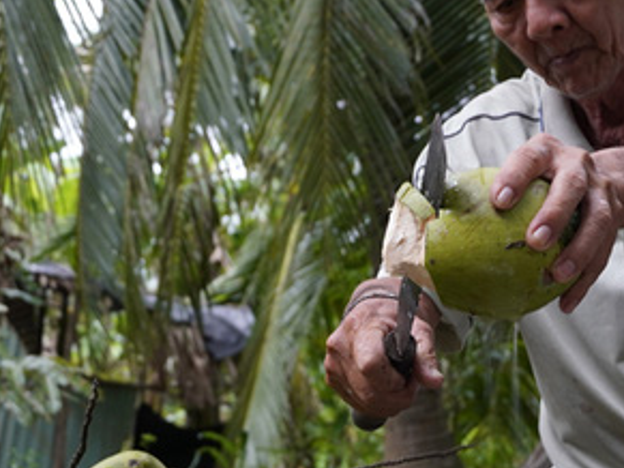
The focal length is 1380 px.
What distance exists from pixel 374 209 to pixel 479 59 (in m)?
0.98

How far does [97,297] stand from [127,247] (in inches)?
8.3

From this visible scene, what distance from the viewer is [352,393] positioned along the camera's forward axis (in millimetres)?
1692

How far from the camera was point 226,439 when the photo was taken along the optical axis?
21.3 ft

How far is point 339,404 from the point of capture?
927 cm

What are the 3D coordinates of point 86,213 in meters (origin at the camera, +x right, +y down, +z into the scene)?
(-0.76, -0.07, 4.76)

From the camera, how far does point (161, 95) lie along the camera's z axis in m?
4.74

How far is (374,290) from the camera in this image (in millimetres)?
1781

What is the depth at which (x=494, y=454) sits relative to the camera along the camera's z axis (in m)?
8.07

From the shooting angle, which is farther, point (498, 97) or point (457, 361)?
point (457, 361)

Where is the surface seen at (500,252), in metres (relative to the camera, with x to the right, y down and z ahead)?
(0.17, 0.02, 1.26)

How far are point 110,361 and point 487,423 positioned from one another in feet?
16.9

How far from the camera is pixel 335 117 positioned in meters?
4.37

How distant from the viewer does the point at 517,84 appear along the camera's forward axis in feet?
7.17

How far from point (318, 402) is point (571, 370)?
8.21 metres

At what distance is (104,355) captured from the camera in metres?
8.60

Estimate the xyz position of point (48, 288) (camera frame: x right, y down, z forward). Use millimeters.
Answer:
(-1924, 405, 10351)

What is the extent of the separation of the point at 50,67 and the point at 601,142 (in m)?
2.53

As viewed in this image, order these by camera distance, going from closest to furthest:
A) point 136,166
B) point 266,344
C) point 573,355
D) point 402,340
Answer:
point 402,340
point 573,355
point 136,166
point 266,344

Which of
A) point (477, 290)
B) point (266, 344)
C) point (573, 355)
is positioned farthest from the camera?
point (266, 344)

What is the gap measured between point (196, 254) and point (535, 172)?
530 centimetres

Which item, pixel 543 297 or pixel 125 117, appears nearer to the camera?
pixel 543 297

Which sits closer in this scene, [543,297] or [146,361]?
[543,297]
